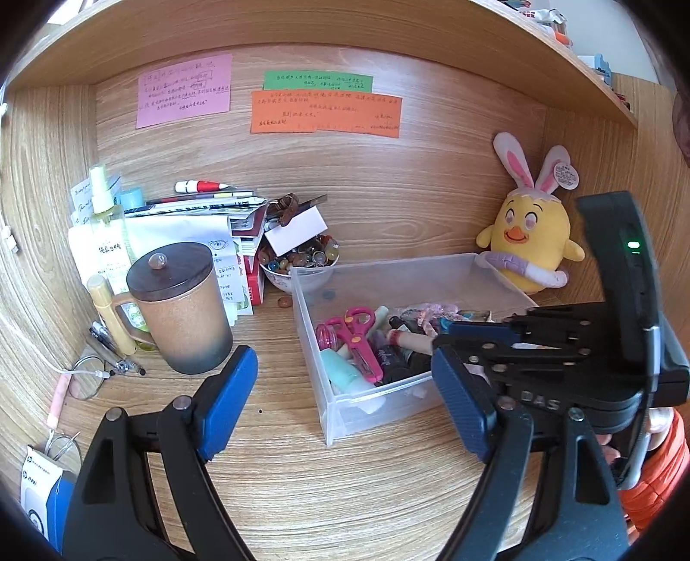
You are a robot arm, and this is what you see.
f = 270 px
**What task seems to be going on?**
A gripper seems to be picking up or sorting items in a clear plastic bin on a desk.

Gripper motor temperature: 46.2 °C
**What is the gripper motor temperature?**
46.2 °C

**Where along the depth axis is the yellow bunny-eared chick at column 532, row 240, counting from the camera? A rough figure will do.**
Roughly 33 cm

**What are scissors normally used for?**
Cutting things such as paper

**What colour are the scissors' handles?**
Pink

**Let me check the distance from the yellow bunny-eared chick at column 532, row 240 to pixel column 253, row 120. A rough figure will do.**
Roughly 44 cm

